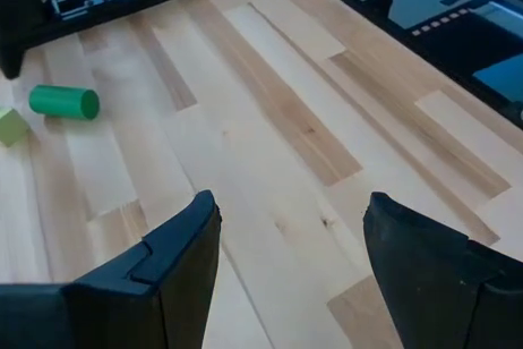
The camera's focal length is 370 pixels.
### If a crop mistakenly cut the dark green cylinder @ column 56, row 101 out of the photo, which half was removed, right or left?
left

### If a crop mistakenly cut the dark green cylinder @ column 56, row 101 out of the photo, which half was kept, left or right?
right

